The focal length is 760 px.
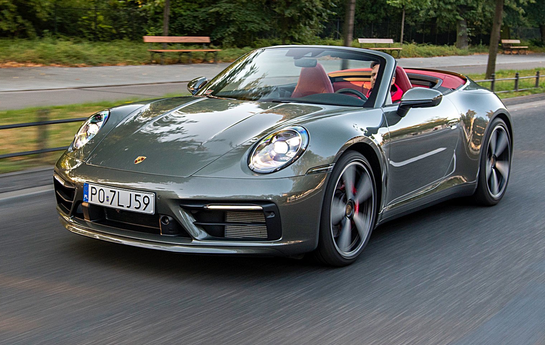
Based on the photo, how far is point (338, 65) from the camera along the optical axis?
5521 millimetres

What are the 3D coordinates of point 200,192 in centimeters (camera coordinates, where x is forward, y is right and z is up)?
(400, -38, -11)

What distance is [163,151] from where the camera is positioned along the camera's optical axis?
170 inches

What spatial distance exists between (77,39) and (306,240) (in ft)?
75.6

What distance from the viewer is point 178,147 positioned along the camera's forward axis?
4.33 m

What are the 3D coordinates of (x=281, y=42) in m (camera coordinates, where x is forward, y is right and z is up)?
(32.14, 0.38, 5.54)

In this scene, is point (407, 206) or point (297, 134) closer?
point (297, 134)

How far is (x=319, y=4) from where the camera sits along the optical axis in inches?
1265

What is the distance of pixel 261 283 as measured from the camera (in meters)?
4.21

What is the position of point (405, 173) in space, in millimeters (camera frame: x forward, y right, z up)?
(5113, 899, -7)

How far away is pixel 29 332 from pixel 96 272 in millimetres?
914

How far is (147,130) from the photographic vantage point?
464 centimetres

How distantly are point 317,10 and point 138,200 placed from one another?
97.1 feet

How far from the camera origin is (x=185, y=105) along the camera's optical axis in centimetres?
510

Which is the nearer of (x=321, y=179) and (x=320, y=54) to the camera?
(x=321, y=179)

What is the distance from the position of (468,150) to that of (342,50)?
4.32 feet

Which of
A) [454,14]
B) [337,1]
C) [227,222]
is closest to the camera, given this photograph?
[227,222]

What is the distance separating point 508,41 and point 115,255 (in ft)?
154

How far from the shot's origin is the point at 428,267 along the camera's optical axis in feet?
15.3

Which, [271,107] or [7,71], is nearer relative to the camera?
[271,107]

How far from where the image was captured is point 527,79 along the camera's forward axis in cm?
2115

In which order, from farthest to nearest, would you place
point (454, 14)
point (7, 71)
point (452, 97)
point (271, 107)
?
point (454, 14) > point (7, 71) > point (452, 97) > point (271, 107)

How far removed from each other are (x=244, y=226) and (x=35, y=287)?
1149mm
